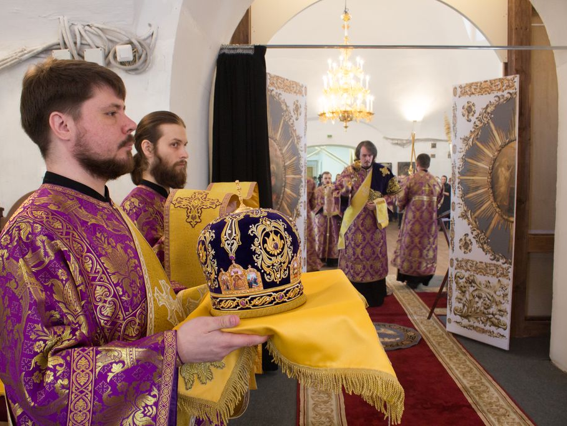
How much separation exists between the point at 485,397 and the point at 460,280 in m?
1.33

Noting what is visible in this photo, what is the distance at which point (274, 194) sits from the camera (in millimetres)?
3751

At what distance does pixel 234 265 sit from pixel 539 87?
4.24 metres

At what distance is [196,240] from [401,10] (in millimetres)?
11024

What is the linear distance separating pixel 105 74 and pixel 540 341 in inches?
174

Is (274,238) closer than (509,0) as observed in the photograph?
Yes

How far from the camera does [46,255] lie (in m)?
0.96

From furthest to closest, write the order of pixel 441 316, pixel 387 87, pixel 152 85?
pixel 387 87 > pixel 441 316 > pixel 152 85

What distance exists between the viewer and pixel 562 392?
3.15 m

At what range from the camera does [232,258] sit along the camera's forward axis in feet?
3.60

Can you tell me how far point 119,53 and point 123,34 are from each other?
12cm

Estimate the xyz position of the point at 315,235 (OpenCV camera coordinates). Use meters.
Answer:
(0.53, 0.37, 7.49)

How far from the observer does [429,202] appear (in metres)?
5.95

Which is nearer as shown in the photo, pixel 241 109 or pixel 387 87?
pixel 241 109

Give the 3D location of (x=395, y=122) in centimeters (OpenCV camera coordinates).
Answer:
(348, -280, 1401)

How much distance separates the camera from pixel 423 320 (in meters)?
4.77

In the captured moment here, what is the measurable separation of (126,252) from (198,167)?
2.02m

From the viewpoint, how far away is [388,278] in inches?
273

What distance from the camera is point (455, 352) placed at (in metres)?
3.88

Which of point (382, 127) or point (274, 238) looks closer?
point (274, 238)

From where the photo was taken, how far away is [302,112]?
402 centimetres

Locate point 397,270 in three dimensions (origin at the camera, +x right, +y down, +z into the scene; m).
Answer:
(1.64, 0.83, 6.49)

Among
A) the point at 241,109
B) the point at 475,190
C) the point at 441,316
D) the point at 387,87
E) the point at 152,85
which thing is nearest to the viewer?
the point at 152,85
